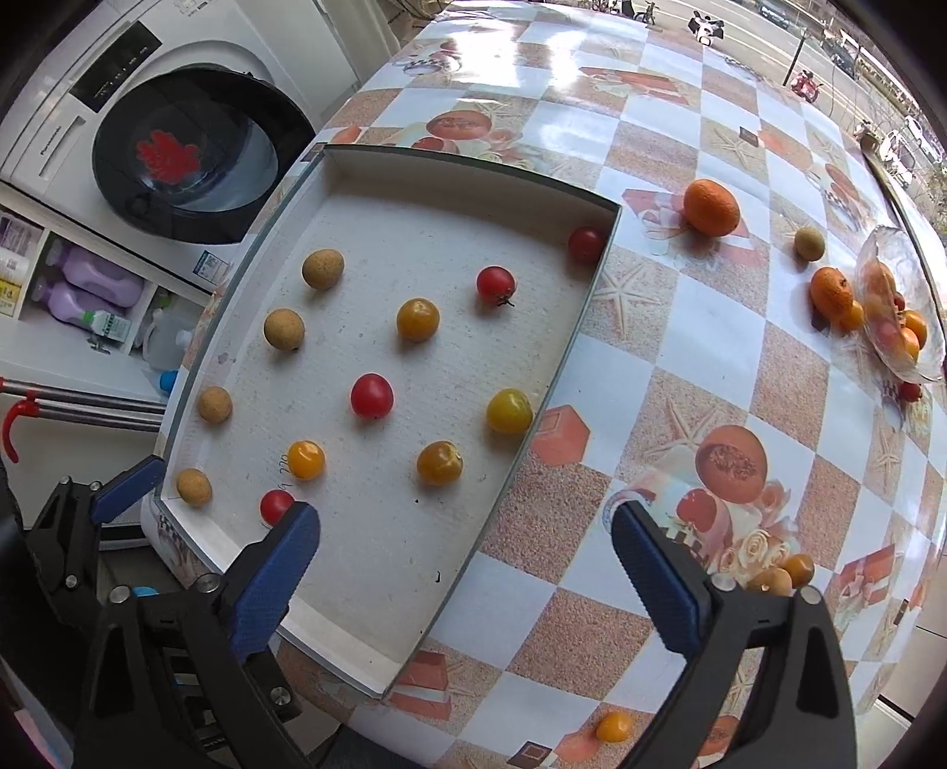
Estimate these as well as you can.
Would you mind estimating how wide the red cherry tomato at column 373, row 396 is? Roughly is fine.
2 cm
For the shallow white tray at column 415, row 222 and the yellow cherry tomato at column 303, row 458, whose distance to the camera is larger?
the shallow white tray
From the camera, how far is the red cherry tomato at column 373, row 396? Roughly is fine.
18 cm
